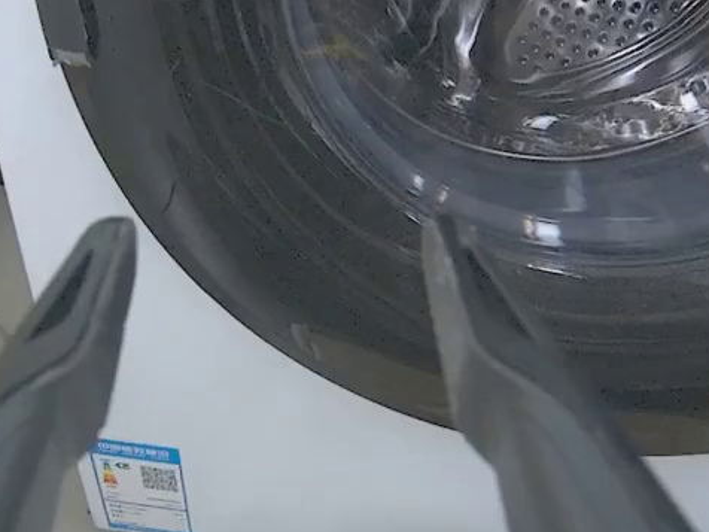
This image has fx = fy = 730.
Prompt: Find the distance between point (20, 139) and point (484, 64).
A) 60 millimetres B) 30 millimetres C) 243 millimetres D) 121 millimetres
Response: C

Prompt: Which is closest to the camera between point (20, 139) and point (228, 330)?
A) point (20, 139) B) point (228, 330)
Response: A

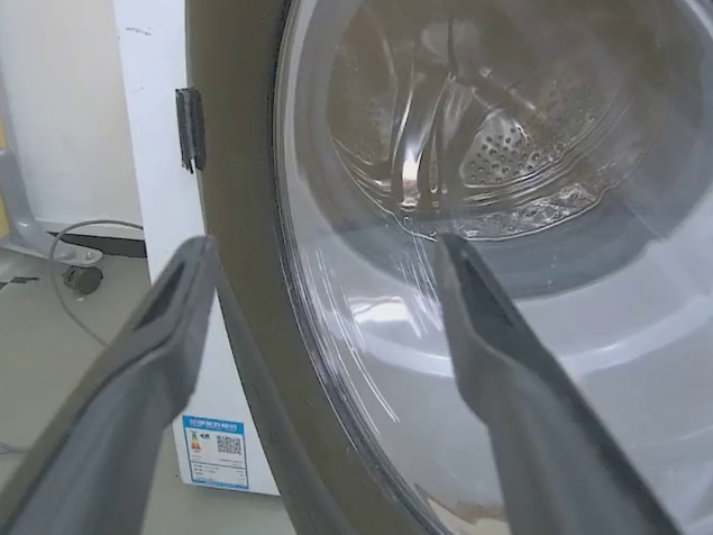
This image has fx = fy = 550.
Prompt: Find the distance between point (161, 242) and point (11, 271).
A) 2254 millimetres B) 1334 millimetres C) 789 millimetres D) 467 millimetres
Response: C

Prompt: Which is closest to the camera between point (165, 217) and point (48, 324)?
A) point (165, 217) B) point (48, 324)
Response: A

